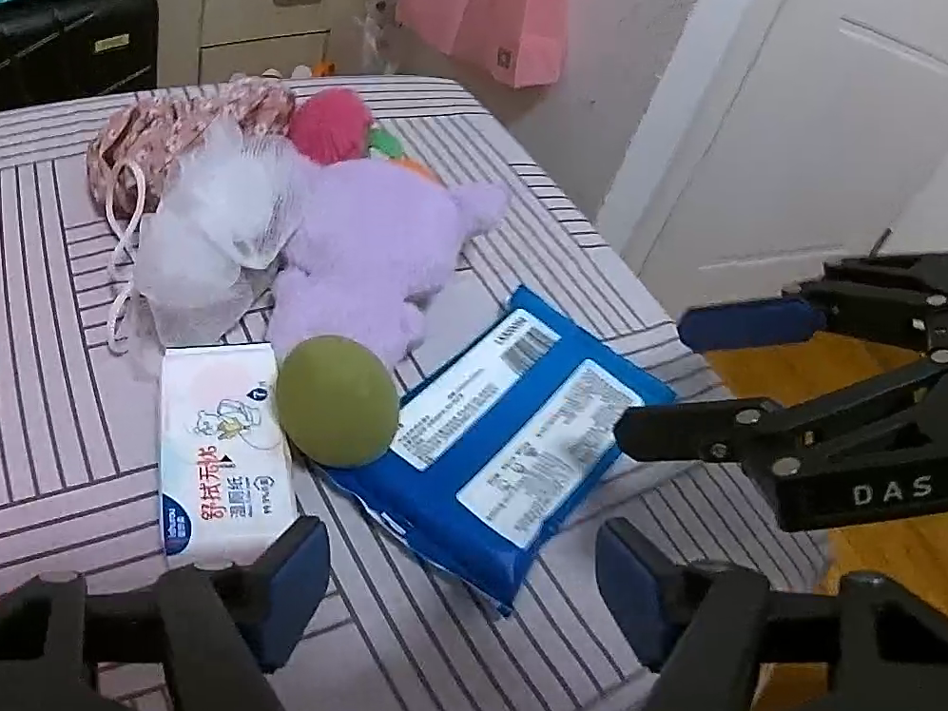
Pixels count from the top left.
1. Which direction, left or right, in the image should the white tissue pack at (222, 454) be carried to place it onto the purple plush?
right
2. Which direction, right or left from the camera's perspective, does the white tissue pack at (222, 454) travel if someone pushes it directly toward the purple plush?
right
3. In this photo, which edge of the green egg-shaped sponge faces toward the blue wipes pack at (503, 442): left or right?
right
